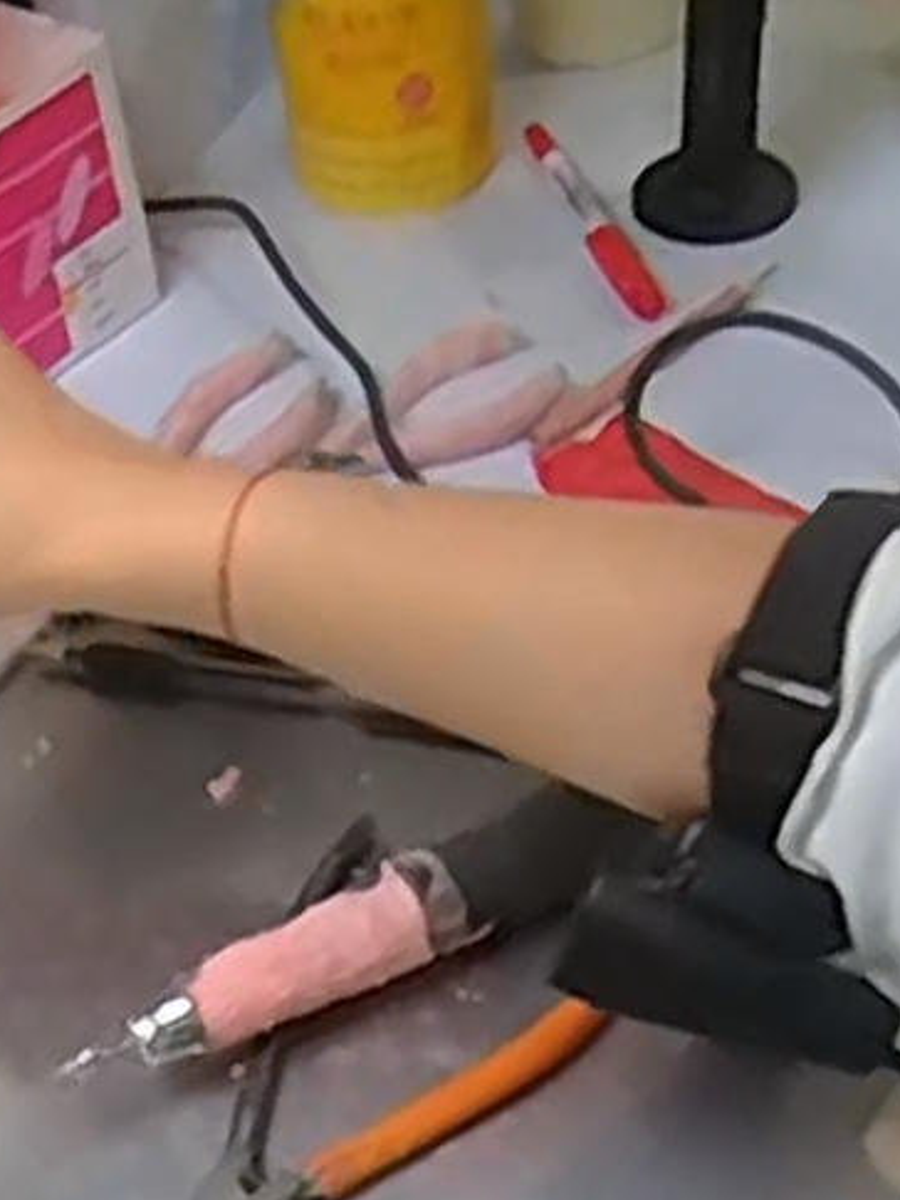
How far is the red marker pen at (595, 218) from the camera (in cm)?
70.1
